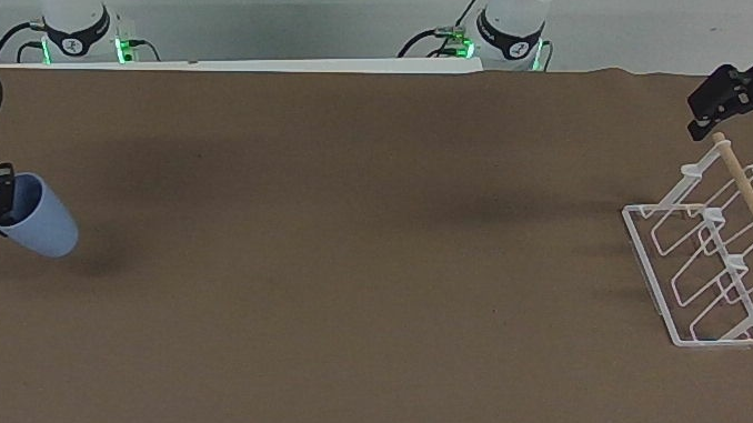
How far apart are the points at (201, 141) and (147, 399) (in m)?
0.441
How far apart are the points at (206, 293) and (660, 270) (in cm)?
66.9
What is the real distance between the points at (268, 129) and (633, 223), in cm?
59.8
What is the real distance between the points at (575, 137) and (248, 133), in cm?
55.6
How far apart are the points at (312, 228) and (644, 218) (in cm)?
51.5
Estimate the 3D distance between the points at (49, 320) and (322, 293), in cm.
38.4
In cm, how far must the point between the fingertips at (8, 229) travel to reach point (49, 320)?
15.9
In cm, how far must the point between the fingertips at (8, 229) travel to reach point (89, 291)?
16.3
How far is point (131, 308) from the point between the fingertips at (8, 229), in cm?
20.3
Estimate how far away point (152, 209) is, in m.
1.064
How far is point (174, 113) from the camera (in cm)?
118.0
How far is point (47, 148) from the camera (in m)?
1.132
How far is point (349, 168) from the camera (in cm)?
111.4
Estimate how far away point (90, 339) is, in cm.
93.5
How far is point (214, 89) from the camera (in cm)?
121.5
